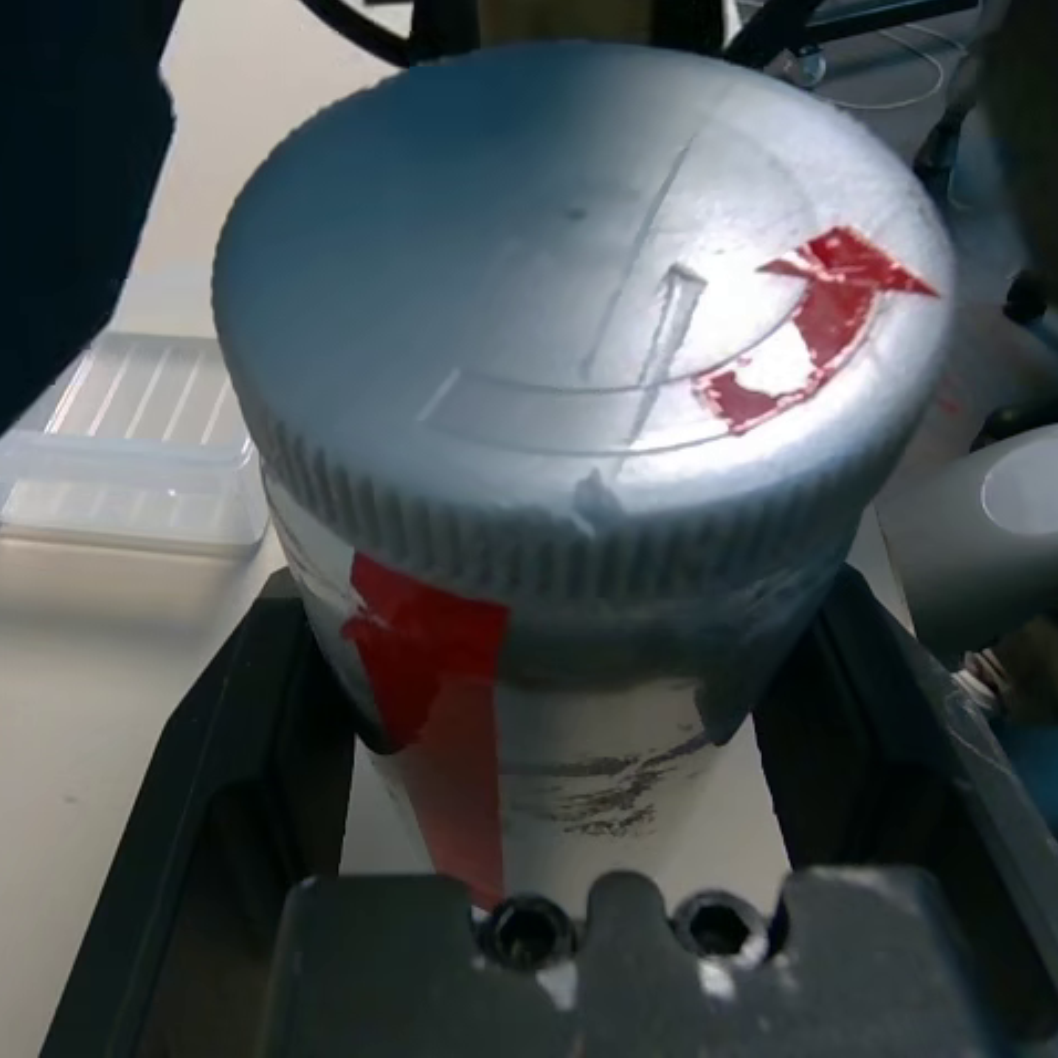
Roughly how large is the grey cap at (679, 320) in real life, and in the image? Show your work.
True size ≈ 5.4 cm
Edges: (218, 320), (946, 320)
Size in the image = 946 - 218 = 728 px
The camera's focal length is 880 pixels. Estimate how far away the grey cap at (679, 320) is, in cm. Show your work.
Distance = focal length * true size / size in the image = 880 * 5.4 / 728 = 6.5 cm
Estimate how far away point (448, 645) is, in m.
0.068
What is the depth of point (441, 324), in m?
0.063
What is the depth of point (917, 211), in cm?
7.0
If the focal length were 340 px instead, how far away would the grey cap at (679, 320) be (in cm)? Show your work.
Distance = focal length * true size / size in the image = 340 * 5.4 / 728 = 2.5 cm
